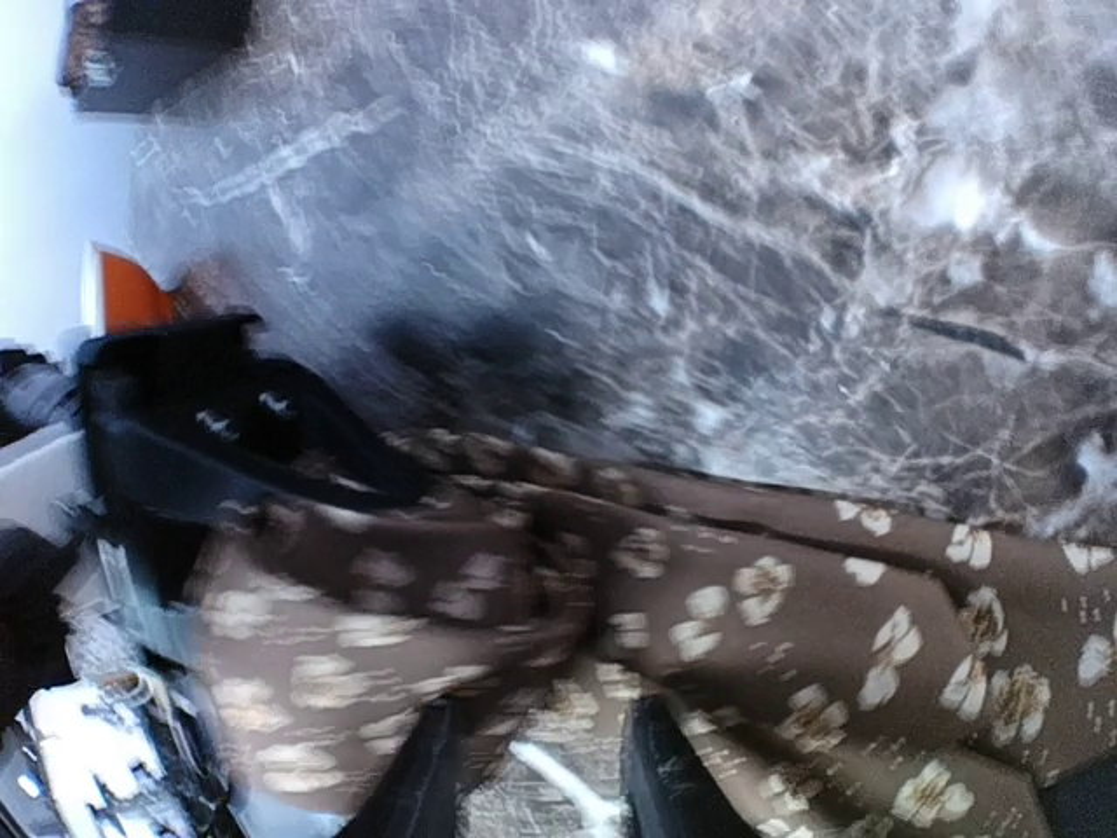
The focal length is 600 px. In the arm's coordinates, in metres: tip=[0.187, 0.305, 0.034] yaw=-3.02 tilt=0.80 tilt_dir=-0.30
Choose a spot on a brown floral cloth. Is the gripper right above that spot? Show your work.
Brown floral cloth: at (875, 671)
Where the gripper would land: (613, 678)
Gap right in the image ≈ 0.049 m
Gap up in the image ≈ 0.019 m
Image right, in the arm's axes = (cos(yaw), sin(yaw)) = (cos(-3.02), sin(-3.02)) = (-0.993, -0.121)
Image up, in the arm's axes = (-sin(yaw), cos(yaw)) = (0.121, -0.993)
Move = gap right × image right + gap up × image up = 0.049 × (-0.993, -0.121) + 0.019 × (0.121, -0.993) = (-0.046, -0.025) m
Goal = tip + move = (0.187, 0.305) + (-0.046, -0.025) = (0.141, 0.280) m
Distance to move = √((-0.046)² + (-0.025)²) = 0.052 m
Lined up (within 0.02 m)? 0.052 ≥ 0.02, so no
